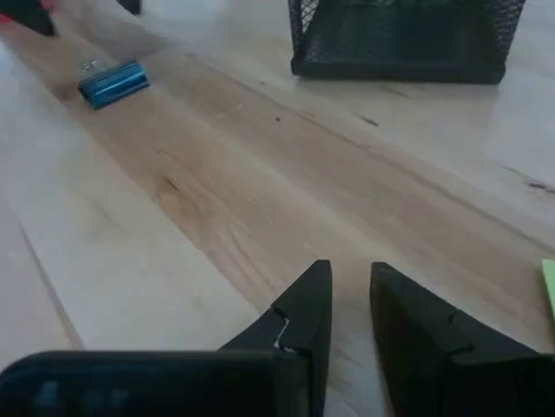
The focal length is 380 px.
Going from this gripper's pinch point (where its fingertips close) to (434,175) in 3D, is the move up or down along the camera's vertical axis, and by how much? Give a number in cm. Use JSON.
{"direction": "up", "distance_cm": 3.2}

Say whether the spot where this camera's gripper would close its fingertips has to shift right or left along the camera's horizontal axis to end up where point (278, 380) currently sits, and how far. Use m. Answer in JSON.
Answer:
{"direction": "left", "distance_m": 0.022}

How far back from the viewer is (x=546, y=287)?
10.2 cm

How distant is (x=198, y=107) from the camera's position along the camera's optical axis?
0.657 ft

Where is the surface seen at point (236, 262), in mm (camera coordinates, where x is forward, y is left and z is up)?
(129, 13, -18)

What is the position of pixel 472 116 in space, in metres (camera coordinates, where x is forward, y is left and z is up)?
(0.159, -0.087, 0.041)

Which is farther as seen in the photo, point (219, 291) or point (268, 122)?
point (268, 122)

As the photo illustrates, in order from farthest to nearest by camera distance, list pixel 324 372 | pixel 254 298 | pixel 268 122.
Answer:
pixel 268 122, pixel 254 298, pixel 324 372

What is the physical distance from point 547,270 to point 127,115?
200 millimetres

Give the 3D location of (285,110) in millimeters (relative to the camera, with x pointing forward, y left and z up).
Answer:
(185, -4, 48)

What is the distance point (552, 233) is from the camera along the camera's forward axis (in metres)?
0.114

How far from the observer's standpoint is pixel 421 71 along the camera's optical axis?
179mm

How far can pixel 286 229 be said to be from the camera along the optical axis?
0.135 metres

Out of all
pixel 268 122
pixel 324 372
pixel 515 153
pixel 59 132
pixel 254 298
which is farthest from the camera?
pixel 59 132

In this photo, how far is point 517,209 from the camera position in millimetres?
122

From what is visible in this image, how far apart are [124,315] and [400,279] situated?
0.284 feet

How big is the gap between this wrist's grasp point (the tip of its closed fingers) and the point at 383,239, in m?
0.024

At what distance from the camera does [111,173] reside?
0.175 meters

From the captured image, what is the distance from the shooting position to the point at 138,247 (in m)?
0.142

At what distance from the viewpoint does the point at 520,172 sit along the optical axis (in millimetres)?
133

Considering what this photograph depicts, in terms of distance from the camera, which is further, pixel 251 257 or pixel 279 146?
pixel 279 146

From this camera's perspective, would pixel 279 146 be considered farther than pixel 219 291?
Yes

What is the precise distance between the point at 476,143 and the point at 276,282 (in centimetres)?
10.0

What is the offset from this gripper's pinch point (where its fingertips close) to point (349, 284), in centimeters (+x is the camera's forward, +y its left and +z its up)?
(0.8, -0.1, -0.5)

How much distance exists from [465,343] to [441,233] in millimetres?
69

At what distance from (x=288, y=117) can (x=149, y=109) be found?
0.077 m

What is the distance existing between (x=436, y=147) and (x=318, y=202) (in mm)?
56
